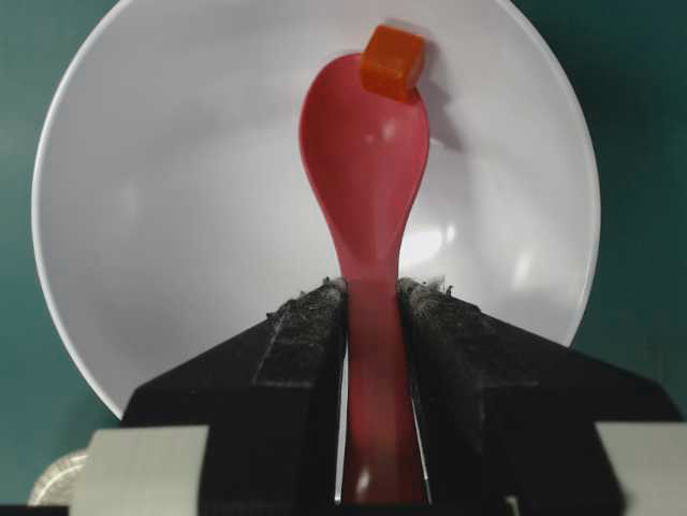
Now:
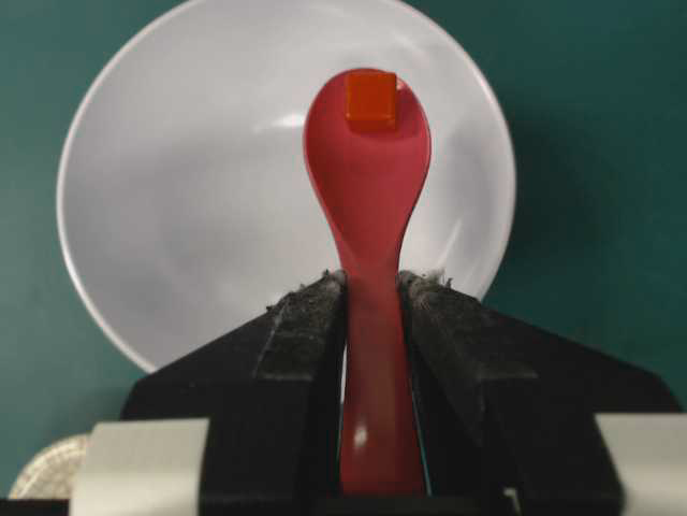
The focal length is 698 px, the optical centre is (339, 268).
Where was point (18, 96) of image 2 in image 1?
out of view
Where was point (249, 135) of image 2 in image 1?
[260, 105]
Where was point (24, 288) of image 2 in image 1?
[23, 266]
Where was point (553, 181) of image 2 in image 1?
[635, 164]
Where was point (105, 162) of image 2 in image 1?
[83, 179]
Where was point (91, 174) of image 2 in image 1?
[68, 198]
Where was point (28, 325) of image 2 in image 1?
[33, 306]
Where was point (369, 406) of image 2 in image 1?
moved
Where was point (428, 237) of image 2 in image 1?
[471, 259]
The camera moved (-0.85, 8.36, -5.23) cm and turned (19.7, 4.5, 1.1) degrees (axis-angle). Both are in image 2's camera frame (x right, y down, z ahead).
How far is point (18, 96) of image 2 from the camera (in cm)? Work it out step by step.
In image 1: out of view, so can't triangulate
Depth by eye: about 32.2 cm
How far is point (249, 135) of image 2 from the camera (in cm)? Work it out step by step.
In image 1: (260, 105)
Lens distortion: small
Corrected for the turn = (260, 105) rotated by (-19.7, -4.5, -1.1) degrees = (205, 350)
Disparity in y = 350 - 135 = 215 px
Pixels from centre = 350 - 268 = 82 px
Depth = (focal length * move down - pixels from centre * move ahead) / disparity = (698 * 8.36 - 82 * (-5.23)) / 215 = (5835.28 - (-428.86)) / 215 = 6264.14 / 215 = 29.1 cm
